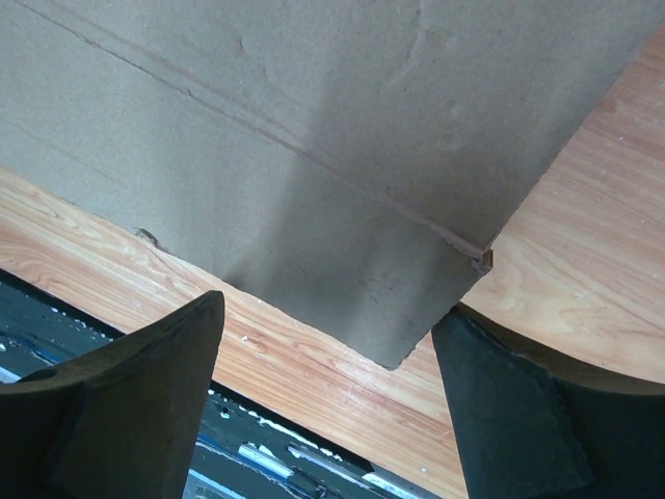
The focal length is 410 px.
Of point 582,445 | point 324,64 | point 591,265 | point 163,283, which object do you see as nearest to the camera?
point 582,445

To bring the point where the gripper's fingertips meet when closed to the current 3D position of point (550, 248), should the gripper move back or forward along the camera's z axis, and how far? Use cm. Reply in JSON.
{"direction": "forward", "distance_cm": 2.9}

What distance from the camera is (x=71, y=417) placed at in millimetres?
63

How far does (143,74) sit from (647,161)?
179 millimetres

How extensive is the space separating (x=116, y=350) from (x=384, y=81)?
0.087 metres

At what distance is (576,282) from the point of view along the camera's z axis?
18.2cm

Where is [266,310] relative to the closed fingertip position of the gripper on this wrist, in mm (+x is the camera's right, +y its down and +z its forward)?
(-32, 19, 100)

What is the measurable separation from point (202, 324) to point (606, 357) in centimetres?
19.0

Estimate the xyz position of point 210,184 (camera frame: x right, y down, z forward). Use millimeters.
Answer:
(-38, -20, 127)

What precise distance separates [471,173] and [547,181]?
0.289ft

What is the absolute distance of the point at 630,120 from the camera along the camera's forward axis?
14.7 centimetres

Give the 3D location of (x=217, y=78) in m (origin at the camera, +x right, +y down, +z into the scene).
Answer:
(-0.031, -0.046, 0.110)

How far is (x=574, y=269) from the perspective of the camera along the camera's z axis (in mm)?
180

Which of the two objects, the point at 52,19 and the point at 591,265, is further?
the point at 591,265

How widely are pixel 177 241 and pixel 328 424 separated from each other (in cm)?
19.6

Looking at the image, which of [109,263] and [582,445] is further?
[109,263]

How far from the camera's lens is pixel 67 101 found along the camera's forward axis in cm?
13.0

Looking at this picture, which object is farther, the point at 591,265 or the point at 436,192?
the point at 591,265

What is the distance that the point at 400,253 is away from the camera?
115 millimetres

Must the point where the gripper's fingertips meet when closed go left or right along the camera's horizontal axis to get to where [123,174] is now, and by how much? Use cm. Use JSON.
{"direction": "left", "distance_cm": 6.4}

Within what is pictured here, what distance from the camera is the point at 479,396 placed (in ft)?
0.335

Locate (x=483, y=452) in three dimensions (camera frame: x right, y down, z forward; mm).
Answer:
(38, 51, 99)

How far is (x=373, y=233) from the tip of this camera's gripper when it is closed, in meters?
0.045

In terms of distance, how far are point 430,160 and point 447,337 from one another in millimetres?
60

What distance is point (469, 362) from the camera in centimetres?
11.0

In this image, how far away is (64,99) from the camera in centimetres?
13.0

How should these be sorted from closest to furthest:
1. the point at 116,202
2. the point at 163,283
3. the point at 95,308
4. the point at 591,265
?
1. the point at 116,202
2. the point at 591,265
3. the point at 163,283
4. the point at 95,308
